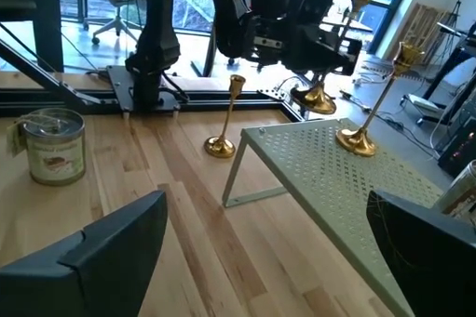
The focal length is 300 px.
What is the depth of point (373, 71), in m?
4.795
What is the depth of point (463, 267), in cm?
6.7
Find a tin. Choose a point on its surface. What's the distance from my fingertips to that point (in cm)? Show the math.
Where the fingertips would meet: pixel (274, 200), depth ≈ 10.9 cm
Tin: pixel (54, 147), depth ≈ 41.1 cm
Ahead = object depth − fingertip depth = 41.1 − 10.9 = 30.2 cm
Right of the fingertips ≈ -27.3 cm
Down from the fingertips ≈ -2.1 cm
Distance = √(ahead² + right² + down²) = √(30.2² + (-27.3)² + (-2.1)²) = 40.8 cm
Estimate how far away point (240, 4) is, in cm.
49.2
